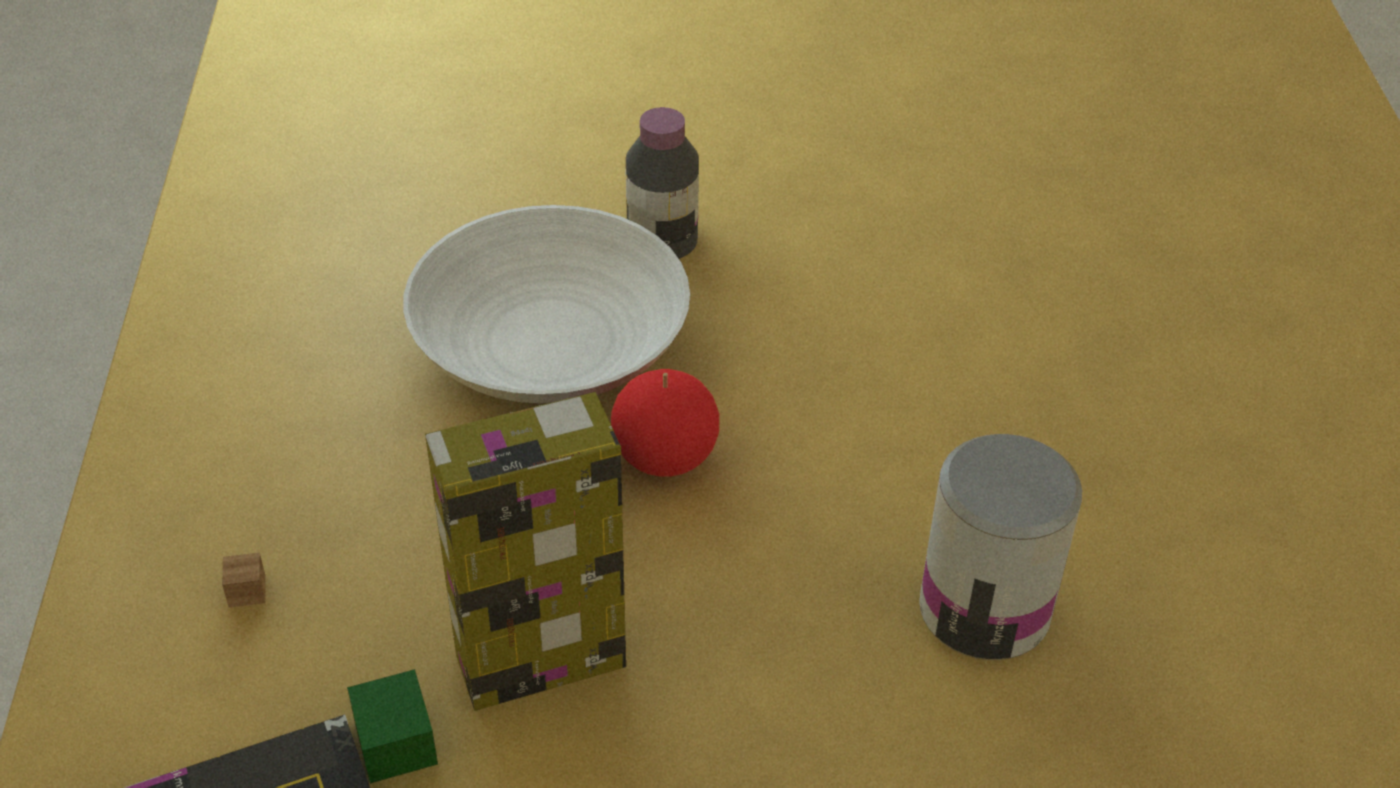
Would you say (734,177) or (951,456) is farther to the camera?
(734,177)

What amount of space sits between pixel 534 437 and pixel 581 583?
9.7 centimetres

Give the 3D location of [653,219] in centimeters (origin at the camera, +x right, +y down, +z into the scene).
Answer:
(-3.1, -11.8, 115.7)

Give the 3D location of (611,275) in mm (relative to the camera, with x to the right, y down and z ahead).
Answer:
(-59, -80, 1150)

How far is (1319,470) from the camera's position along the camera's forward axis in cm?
105.0

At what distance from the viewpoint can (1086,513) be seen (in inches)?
40.24

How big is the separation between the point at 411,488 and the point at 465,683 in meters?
0.151

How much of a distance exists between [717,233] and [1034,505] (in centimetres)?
40.2

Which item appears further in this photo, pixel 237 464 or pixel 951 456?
pixel 237 464

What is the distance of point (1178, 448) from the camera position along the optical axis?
1062mm

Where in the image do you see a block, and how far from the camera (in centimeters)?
[244,580], 95.0 centimeters

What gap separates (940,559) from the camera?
912 mm

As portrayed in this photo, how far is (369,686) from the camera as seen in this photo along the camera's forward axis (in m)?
0.888

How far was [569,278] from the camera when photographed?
115.6 cm

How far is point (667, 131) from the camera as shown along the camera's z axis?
1121 millimetres

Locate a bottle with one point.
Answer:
(664, 180)

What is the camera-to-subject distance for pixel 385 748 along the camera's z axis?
866 millimetres

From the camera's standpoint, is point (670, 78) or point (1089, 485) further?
point (670, 78)

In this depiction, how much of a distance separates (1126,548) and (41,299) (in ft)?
5.202
